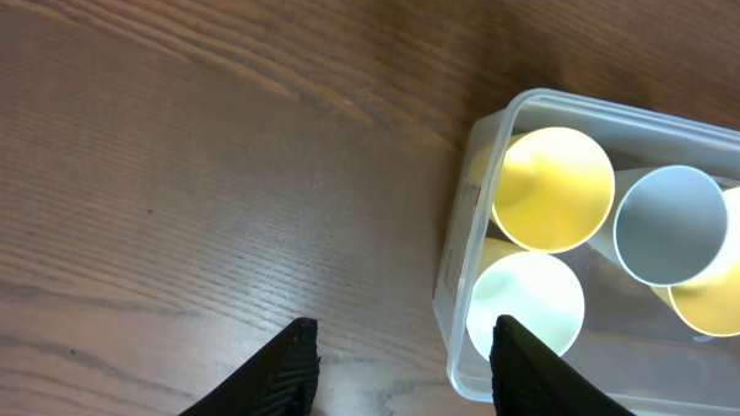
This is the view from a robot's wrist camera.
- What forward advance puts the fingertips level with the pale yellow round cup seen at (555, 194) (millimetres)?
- 186 millimetres.
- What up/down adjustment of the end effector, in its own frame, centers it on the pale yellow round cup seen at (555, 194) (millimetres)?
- It's 52 millimetres down.
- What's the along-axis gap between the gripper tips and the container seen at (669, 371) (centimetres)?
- 19 centimetres in the pointing direction.
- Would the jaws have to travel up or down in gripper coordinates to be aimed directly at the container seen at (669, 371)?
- The gripper should go down.
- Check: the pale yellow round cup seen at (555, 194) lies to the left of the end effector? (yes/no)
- No
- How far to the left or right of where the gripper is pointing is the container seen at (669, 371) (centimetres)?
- Roughly 26 centimetres right.
